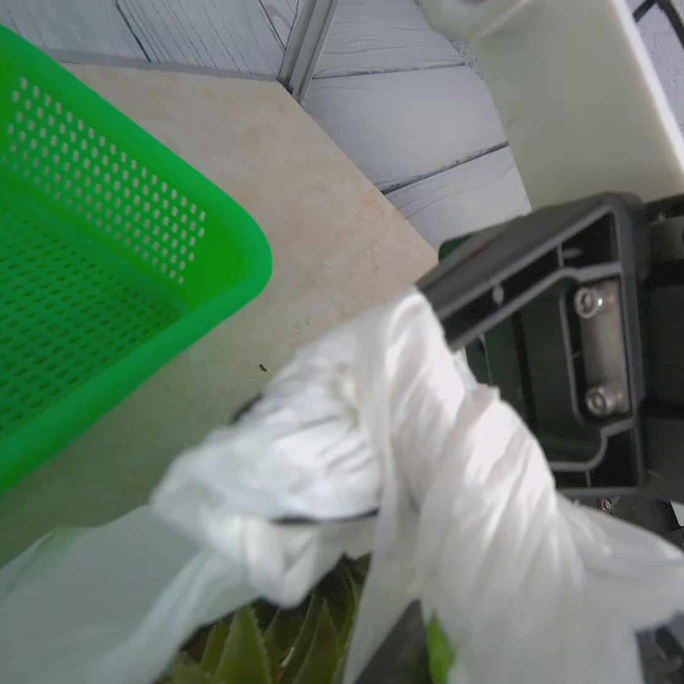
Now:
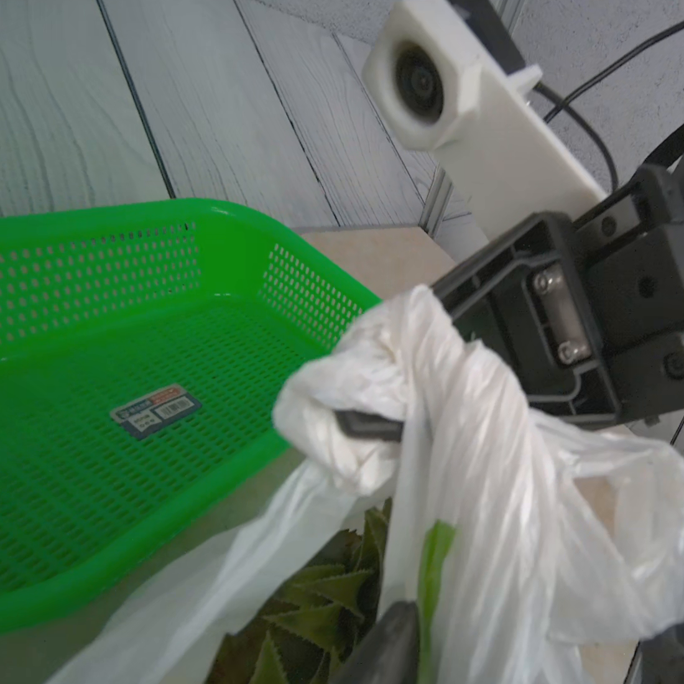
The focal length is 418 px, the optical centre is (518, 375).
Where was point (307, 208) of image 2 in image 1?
[84, 20]
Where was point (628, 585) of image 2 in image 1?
moved
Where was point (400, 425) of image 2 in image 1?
moved
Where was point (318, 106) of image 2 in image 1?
out of view
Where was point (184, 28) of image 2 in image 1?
out of view
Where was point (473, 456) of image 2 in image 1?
moved
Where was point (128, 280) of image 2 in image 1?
out of view
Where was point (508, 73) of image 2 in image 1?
moved
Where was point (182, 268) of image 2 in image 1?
out of view
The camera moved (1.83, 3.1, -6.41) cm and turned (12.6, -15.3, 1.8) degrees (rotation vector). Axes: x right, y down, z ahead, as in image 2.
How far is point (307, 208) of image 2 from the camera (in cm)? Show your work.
Match in image 1: (84, 20)
Lens distortion: small, but non-square pixels can throw off triangulation
Depth ≈ 64.4 cm
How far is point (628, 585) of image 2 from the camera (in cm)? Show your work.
Match in image 1: it moved, so can't triangulate
Depth ≈ 7.8 cm
